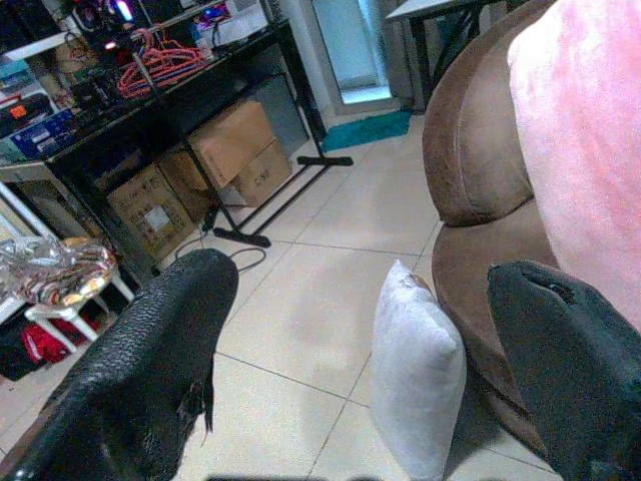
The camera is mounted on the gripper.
The spot at pixel (111, 75) and the grey pillow near (416, 376): distance?
1. 147 centimeters 2. 315 centimeters 3. 1454 centimeters 4. 677 centimeters
1
The spot at pixel (432, 161) and the spot at pixel (57, 367): distance?
1. 92 centimeters 2. 150 centimeters
2
The spot at pixel (287, 453) and the spot at pixel (623, 249): distance?
1. 353 centimeters 2. 175 centimeters 3. 43 centimeters 4. 87 centimeters
4
The spot at pixel (62, 253) and the spot at pixel (111, 277): distance?
1. 17 centimeters 2. 5 centimeters 3. 9 centimeters
1
how far away is the grey pillow near (416, 376) from the camera in this shot
1. 70 centimeters 2. 45 centimeters
1
